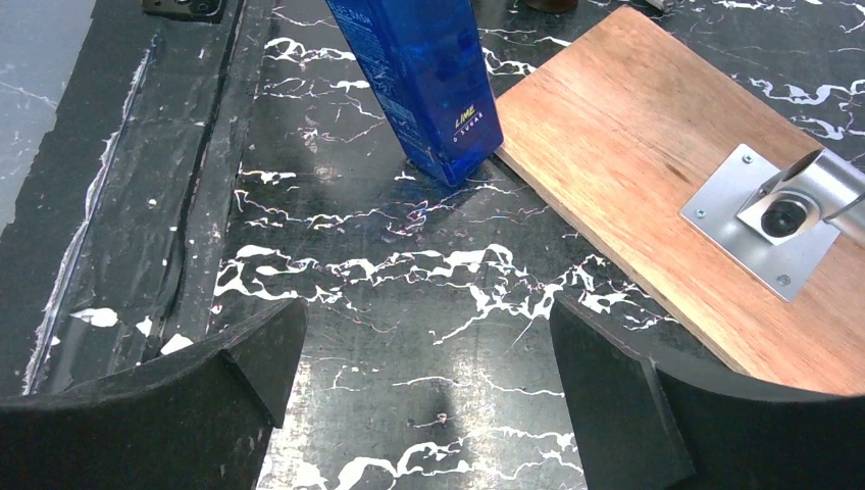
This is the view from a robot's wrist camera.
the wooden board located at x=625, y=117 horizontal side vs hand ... right
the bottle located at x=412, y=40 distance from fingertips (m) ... 0.163
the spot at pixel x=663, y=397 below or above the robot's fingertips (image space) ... below
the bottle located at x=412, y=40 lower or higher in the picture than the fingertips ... higher
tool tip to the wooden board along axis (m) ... 0.245
